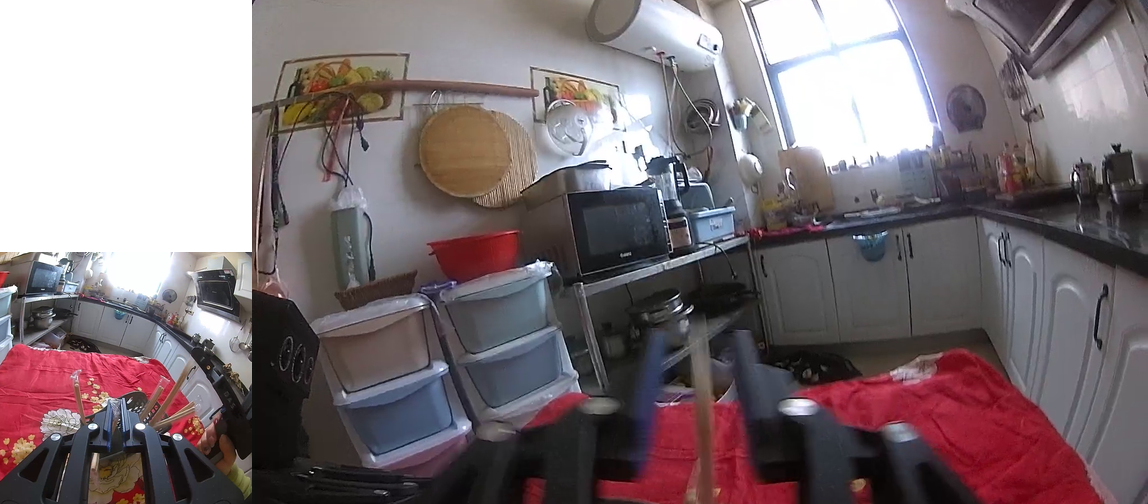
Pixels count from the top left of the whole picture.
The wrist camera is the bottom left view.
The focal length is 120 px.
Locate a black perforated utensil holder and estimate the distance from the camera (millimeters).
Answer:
(140, 403), 230 millimeters

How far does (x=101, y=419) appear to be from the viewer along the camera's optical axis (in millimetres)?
92

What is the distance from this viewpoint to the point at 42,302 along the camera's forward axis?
104.4cm

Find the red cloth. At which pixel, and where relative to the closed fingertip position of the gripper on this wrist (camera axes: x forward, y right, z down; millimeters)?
(47,378), offset (201, -243, -30)

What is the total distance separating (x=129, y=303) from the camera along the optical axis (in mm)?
1888

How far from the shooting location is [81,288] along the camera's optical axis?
1.523 metres

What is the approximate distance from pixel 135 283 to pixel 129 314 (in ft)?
2.929

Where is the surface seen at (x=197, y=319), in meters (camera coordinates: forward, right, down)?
(1.473, 1.166, -0.914)

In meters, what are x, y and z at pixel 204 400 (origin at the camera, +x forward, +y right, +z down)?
(0.644, 0.512, 0.141)

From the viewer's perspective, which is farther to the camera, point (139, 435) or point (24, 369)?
point (24, 369)

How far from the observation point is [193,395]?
0.754 m

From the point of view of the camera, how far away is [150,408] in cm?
21.7

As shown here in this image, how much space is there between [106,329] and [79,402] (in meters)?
1.790

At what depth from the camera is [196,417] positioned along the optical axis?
43.2 centimetres

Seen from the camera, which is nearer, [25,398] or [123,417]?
[123,417]

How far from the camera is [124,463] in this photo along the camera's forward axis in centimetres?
22.6

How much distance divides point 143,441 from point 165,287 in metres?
2.561

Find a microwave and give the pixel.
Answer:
(41, 279)

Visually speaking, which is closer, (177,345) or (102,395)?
(102,395)

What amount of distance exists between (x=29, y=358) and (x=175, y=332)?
4.428 feet
